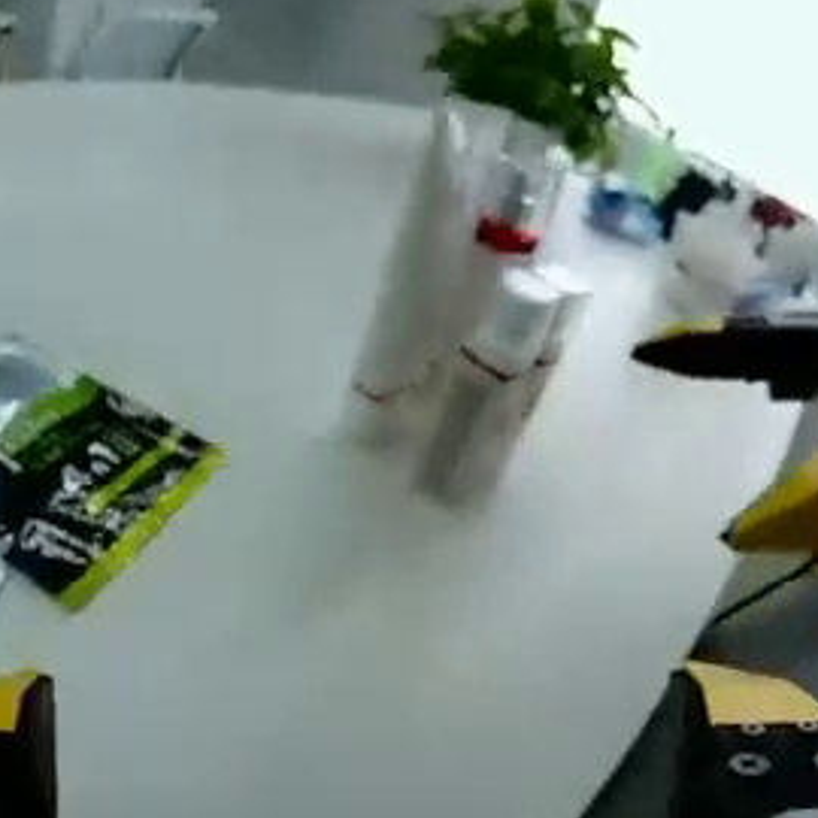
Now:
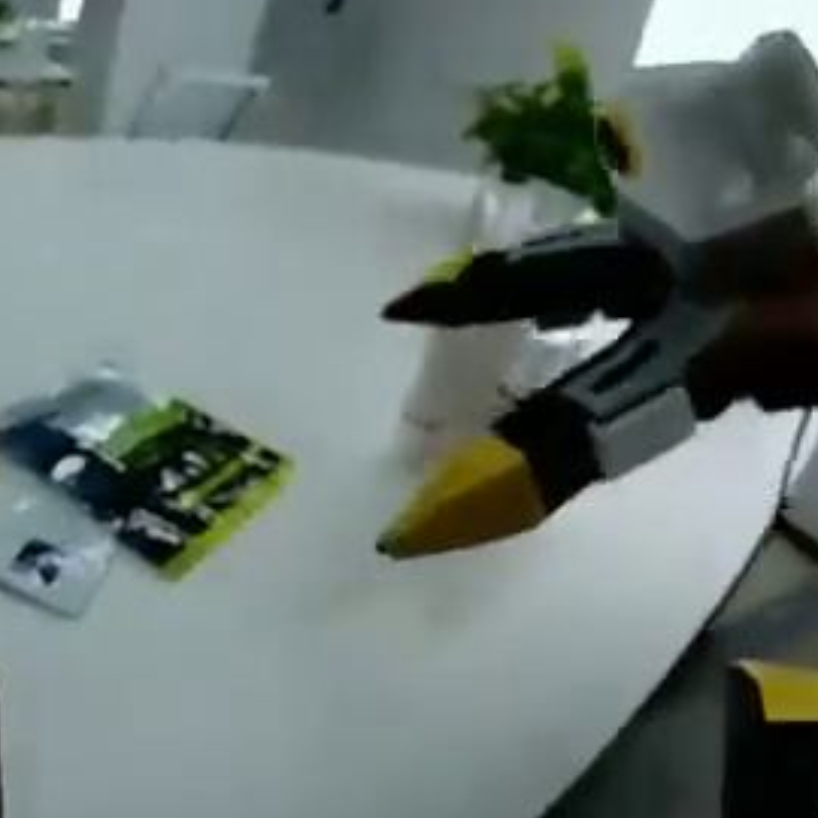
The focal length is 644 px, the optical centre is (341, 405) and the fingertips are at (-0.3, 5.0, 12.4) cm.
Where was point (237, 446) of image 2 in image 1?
[155, 432]
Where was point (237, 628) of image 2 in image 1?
[157, 659]
